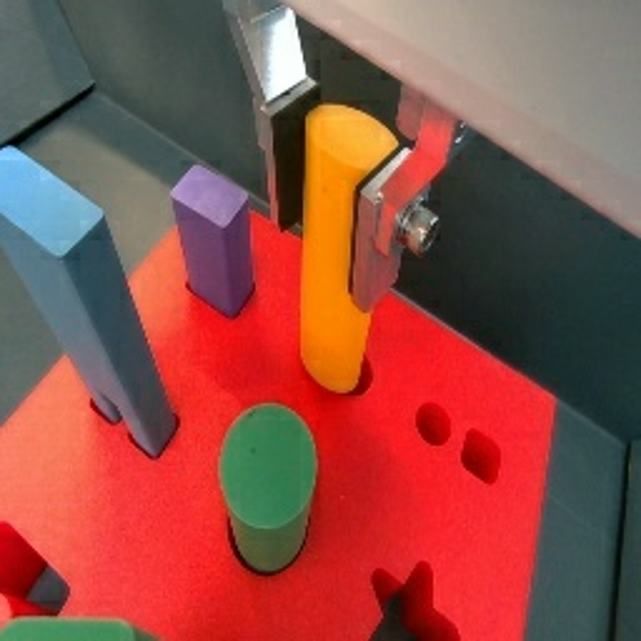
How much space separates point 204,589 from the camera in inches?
6.14

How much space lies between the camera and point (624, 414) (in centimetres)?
24.8

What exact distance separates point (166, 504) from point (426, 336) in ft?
0.484

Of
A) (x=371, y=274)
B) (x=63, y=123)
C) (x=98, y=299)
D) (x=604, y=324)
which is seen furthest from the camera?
(x=63, y=123)

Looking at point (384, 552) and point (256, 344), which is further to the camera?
point (256, 344)

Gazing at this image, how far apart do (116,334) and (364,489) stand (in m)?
0.116

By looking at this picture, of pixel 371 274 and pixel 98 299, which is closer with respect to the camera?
pixel 98 299

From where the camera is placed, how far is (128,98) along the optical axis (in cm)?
36.3

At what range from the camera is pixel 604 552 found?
223 millimetres

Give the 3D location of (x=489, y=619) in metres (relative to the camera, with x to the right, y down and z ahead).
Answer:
(0.072, 0.092, 0.159)

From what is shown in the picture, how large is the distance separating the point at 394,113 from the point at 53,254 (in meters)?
0.208

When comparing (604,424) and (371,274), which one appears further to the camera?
(604,424)

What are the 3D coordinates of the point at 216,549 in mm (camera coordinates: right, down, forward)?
(-41, 72, 163)

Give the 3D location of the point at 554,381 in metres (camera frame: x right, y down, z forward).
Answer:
(0.164, 0.031, 0.263)

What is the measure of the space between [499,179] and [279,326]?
14.9 centimetres

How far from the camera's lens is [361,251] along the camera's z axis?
129 mm

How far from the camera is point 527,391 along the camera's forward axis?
0.687 feet

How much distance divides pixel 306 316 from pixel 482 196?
0.136 meters

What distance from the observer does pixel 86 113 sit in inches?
14.25

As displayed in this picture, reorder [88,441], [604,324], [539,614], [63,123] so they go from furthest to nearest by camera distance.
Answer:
1. [63,123]
2. [604,324]
3. [539,614]
4. [88,441]

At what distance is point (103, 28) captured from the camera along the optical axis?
344 mm

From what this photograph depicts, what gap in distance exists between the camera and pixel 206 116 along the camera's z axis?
1.067 feet

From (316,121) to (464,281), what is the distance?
171 mm
